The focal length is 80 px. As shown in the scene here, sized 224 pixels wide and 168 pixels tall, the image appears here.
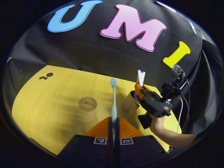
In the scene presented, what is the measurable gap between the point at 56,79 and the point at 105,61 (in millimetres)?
351

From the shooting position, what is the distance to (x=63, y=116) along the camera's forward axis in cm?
22.5

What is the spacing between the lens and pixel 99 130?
0.087 m

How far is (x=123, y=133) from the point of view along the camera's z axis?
7.8cm

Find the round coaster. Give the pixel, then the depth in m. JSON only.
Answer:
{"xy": [88, 104], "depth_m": 0.326}

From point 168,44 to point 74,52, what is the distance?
656mm

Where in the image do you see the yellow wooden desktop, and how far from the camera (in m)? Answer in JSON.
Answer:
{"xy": [58, 93], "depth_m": 0.313}

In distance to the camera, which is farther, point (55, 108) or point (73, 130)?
point (55, 108)

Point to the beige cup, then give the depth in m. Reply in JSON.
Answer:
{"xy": [129, 104], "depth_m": 0.329}

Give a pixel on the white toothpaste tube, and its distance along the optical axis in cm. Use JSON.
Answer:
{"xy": [140, 78], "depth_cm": 30.5}

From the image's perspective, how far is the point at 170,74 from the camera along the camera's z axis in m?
0.546

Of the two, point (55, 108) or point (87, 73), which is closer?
point (55, 108)

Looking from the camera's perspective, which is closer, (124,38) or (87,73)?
(124,38)

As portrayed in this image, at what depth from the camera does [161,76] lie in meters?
0.564

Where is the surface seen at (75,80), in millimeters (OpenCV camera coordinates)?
(-238, -29, 440)

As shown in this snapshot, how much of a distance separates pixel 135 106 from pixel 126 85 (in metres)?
0.280

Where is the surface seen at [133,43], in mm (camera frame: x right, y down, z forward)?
(126, -277, 375)

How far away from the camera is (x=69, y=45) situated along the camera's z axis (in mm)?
355

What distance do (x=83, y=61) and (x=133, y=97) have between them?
1.338 ft

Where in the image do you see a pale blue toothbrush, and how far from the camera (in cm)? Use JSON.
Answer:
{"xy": [114, 109], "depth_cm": 13.6}

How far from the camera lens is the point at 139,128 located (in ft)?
0.897

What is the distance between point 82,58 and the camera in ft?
1.470
